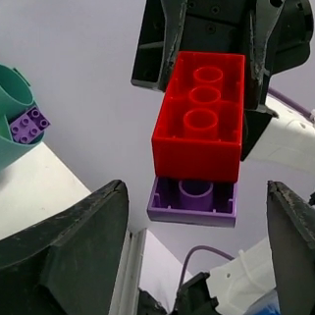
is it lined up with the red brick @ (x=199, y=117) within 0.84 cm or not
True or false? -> False.
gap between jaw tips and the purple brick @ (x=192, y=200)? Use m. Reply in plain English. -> Measured from the fingertips, the purple brick @ (x=192, y=200) is 0.01 m away.
